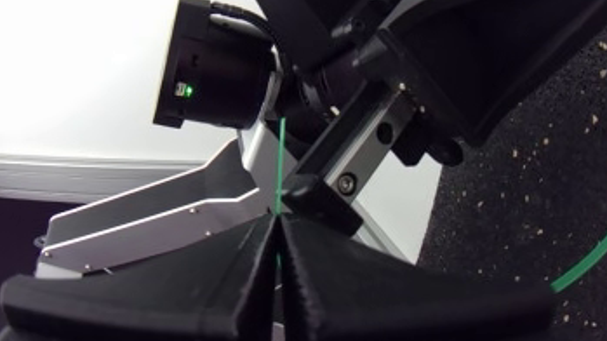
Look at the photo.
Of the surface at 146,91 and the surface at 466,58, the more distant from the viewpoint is the surface at 146,91.
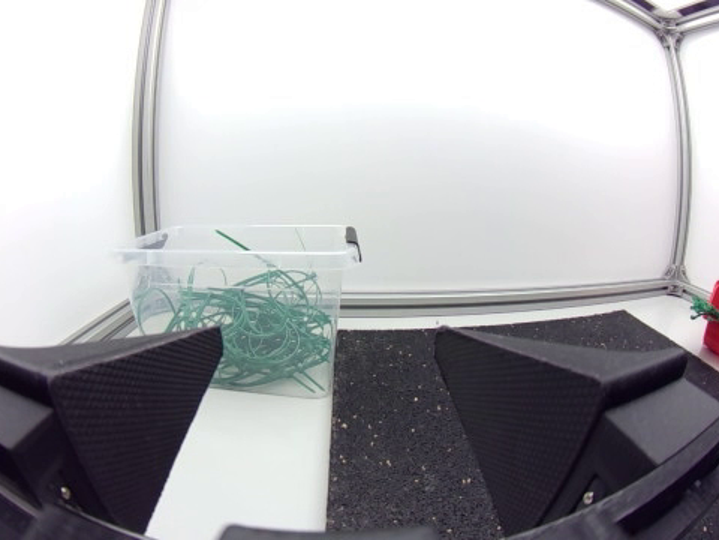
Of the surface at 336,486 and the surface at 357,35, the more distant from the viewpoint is the surface at 357,35.
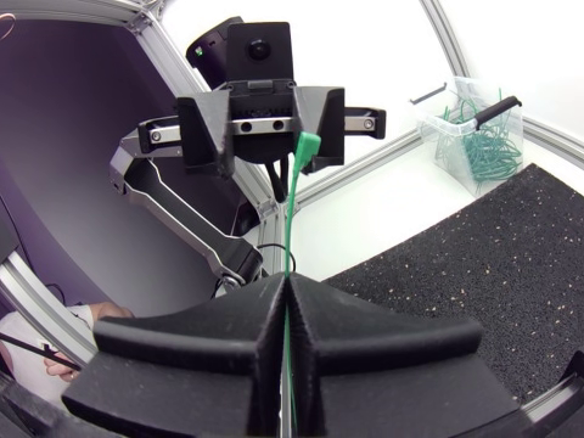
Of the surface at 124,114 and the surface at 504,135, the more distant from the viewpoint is the surface at 124,114.
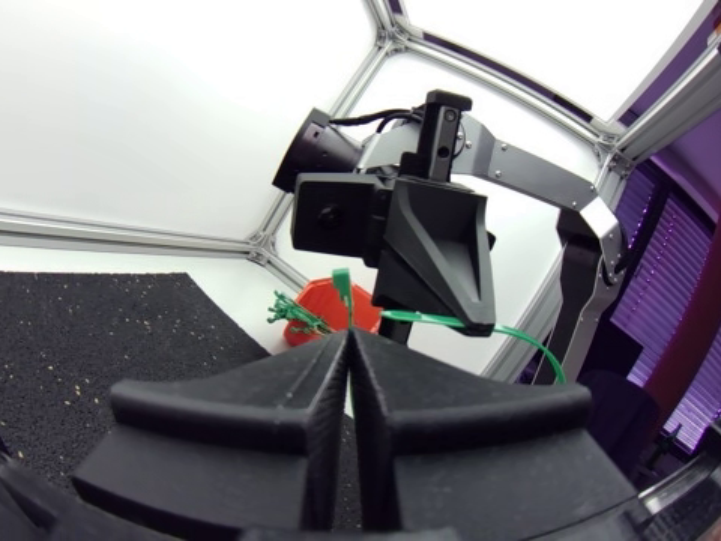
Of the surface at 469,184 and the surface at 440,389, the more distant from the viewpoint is the surface at 469,184.
